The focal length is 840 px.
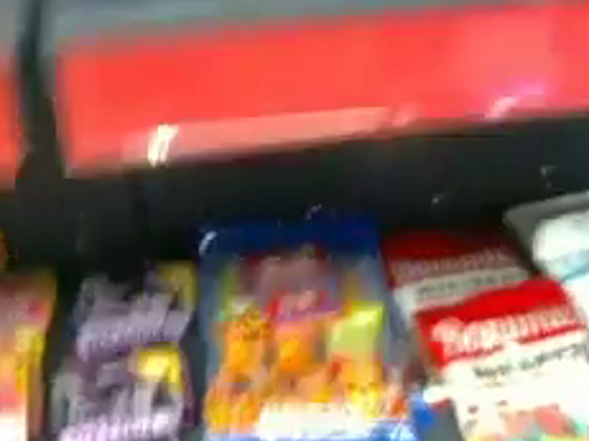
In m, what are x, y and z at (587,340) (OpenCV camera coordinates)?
(0.229, 0.096, 0.663)

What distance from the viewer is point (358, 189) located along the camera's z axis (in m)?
0.77

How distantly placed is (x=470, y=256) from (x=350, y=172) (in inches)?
5.11

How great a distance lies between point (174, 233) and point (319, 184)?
0.460 feet

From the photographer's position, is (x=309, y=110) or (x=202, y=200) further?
(x=202, y=200)

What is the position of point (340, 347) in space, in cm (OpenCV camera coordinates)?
(3.6, 10.4, 65.8)

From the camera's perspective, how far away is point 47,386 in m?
0.65

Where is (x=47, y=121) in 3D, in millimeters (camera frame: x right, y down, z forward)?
(-91, -36, 300)

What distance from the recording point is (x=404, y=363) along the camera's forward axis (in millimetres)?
660

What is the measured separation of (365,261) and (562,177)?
0.22m

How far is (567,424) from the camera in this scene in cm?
62.6

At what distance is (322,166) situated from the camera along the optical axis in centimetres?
74.3

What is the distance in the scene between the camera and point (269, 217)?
0.77m

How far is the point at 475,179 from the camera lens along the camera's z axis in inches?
31.09

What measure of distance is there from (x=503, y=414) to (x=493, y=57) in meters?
0.39

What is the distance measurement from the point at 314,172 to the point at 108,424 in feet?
0.94

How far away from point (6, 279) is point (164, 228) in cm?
15.2

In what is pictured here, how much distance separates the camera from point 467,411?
2.077 feet

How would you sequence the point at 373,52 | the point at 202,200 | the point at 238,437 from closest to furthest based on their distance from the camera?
the point at 373,52
the point at 238,437
the point at 202,200

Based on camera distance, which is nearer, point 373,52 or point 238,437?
point 373,52

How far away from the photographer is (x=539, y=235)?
2.343 ft

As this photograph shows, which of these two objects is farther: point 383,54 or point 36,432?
point 36,432

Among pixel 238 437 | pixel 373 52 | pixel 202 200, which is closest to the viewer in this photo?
pixel 373 52
